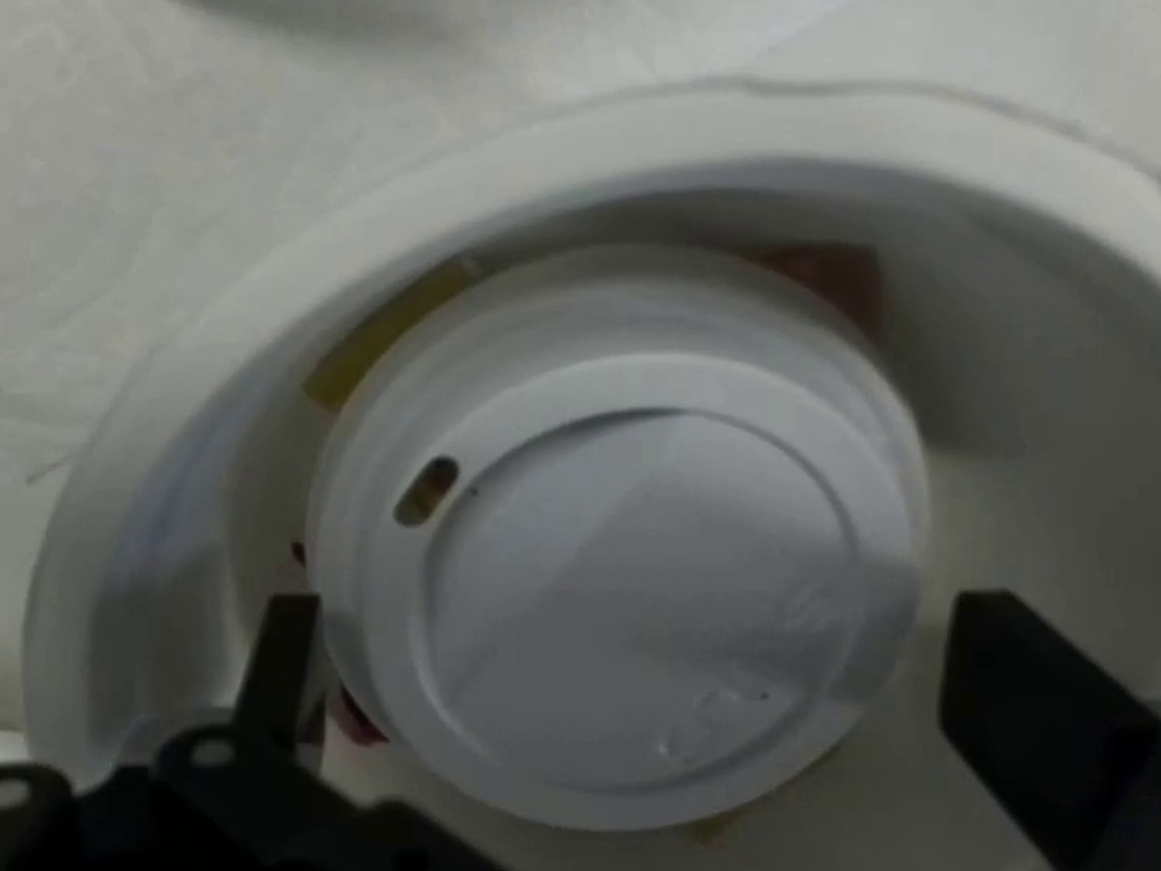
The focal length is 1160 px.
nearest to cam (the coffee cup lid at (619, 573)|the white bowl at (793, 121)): The white bowl.
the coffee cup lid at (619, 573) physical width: 8.3cm.
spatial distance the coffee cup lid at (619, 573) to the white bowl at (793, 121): 7.0cm.
